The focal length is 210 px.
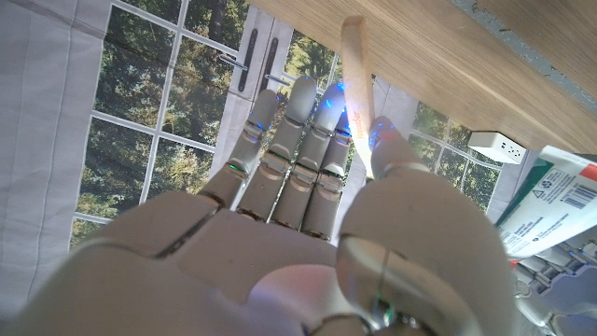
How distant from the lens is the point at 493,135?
58.9 centimetres

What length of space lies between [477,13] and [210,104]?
468 mm

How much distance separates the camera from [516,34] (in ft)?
0.932

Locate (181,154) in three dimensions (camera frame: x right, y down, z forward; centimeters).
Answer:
(-26.5, -4.2, 45.9)

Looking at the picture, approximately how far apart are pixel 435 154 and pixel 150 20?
0.755m

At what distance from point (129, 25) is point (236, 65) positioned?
0.202 meters

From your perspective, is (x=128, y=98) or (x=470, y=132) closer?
(x=128, y=98)

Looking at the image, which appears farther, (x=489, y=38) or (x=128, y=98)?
(x=128, y=98)

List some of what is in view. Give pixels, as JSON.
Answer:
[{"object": "pale brush handle", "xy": [356, 78]}]

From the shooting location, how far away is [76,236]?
0.441 metres

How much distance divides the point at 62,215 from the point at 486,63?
84.7 cm

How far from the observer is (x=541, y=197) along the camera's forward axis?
0.579 feet

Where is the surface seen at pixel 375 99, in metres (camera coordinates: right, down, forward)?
(0.191, -0.184, 0.547)

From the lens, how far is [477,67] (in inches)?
14.69

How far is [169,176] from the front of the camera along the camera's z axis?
0.461 metres

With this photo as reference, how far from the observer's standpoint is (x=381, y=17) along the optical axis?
0.343m

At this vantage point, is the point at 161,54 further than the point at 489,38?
Yes

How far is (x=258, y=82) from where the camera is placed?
468 mm
